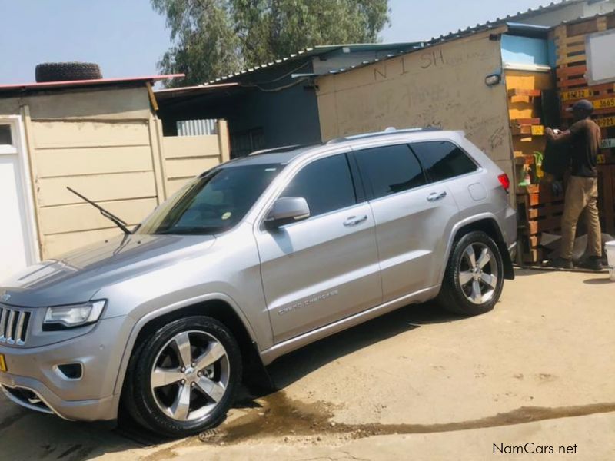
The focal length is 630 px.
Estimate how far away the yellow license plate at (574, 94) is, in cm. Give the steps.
Edges: (560, 97), (591, 92)
Physical span ~ 39.8 cm
Apparent span = sqrt((591 - 560)**2 + (97 - 92)**2) = 31 px
Distance = focal length * physical span / apparent span = 630 * 39.8 / 31 = 808.8 cm
